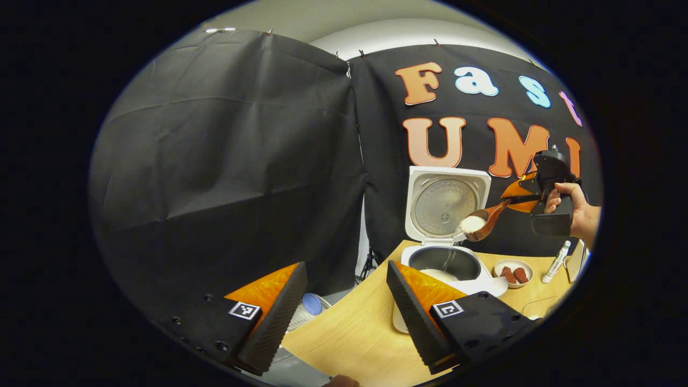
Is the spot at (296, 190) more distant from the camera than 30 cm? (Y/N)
Y
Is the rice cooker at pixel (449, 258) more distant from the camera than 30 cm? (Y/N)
Y
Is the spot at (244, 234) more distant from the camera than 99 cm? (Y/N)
N
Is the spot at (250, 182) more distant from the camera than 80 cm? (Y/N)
N
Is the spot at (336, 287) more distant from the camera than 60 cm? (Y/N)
Y
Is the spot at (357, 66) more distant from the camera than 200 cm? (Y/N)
N
